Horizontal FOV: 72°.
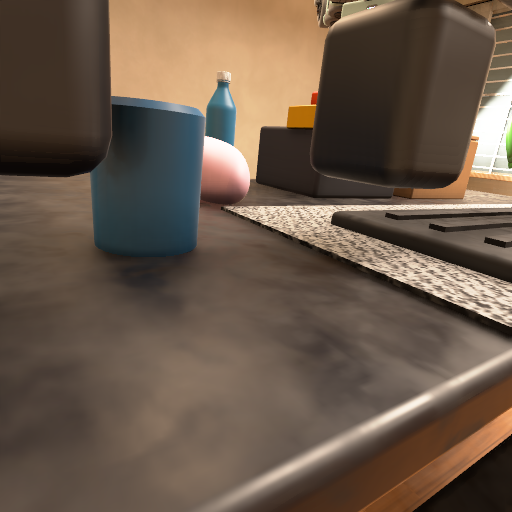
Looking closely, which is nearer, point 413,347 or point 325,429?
point 325,429

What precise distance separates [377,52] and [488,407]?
0.708ft

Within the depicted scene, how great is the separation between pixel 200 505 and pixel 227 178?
1.275 ft

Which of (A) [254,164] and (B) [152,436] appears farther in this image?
(A) [254,164]

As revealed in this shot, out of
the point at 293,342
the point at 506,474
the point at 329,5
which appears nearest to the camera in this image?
the point at 293,342

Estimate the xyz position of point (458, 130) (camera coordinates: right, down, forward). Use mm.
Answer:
(142, -88, 249)

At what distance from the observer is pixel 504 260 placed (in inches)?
9.87

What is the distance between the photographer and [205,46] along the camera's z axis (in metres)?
3.379

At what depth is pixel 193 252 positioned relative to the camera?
0.263 m

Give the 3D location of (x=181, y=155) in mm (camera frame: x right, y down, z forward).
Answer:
(-49, -66, 232)

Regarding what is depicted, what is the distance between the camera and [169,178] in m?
0.232

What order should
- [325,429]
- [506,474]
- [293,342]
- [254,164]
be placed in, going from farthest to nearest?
[254,164]
[506,474]
[293,342]
[325,429]

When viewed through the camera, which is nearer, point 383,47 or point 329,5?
point 383,47

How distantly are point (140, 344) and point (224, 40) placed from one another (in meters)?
3.954

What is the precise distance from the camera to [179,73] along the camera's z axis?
3327 mm

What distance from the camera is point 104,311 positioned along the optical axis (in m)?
0.164

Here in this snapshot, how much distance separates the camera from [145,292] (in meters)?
0.188

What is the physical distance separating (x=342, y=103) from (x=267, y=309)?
0.171 m

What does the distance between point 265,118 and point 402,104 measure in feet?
13.112

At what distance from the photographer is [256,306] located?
18.5 cm

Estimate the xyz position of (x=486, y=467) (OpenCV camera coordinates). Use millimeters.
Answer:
(146, 134, 224)

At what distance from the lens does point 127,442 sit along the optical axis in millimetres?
96

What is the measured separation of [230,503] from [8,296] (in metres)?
0.146
